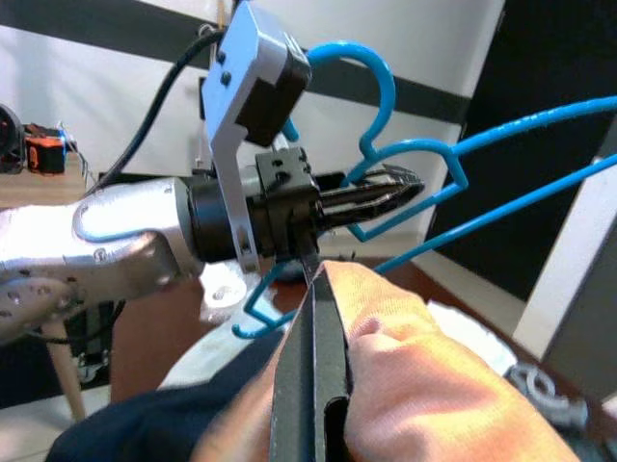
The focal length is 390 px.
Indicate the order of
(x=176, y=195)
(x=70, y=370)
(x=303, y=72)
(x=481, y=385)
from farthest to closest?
(x=70, y=370), (x=176, y=195), (x=303, y=72), (x=481, y=385)

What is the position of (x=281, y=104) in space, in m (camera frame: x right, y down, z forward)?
(-0.011, -0.050, 0.160)

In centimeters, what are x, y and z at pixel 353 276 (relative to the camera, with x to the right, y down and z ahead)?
(1.2, 1.4, 10.8)

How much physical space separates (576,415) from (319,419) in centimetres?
57.6

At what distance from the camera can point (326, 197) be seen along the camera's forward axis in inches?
8.92

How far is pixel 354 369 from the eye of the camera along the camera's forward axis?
7.1 cm

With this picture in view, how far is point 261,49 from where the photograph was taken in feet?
0.472

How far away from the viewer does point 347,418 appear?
6.5cm

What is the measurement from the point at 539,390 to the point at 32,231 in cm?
59.3

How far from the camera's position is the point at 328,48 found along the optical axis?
167 mm

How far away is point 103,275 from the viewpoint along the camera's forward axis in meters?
0.206

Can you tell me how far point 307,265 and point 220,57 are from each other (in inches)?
4.24

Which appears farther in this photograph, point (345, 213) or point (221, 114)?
point (345, 213)

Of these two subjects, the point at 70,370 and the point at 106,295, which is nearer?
the point at 106,295

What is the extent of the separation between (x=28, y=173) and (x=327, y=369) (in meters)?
1.077

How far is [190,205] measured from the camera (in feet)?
0.720

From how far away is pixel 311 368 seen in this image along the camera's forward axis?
73 millimetres

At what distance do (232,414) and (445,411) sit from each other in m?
0.065

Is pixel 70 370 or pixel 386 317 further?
pixel 70 370

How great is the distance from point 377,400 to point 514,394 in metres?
0.023

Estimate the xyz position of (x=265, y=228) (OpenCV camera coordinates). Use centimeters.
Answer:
(-2.4, 0.2, 22.1)

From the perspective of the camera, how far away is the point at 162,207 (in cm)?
21.0

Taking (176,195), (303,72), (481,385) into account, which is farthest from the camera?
(176,195)
